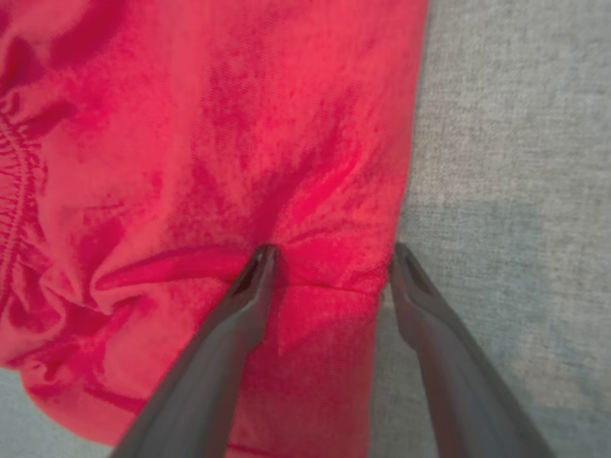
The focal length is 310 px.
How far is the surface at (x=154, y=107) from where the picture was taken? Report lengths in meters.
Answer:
approx. 0.127 m
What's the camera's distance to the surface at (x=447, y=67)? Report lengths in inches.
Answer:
approx. 3.6 in
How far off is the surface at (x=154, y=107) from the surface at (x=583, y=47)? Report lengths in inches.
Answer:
approx. 5.7 in
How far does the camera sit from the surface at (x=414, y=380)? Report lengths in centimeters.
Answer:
approx. 9.3 cm
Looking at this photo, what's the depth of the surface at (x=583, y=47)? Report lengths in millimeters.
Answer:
approx. 79 mm
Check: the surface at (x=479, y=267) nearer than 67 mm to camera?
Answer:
no
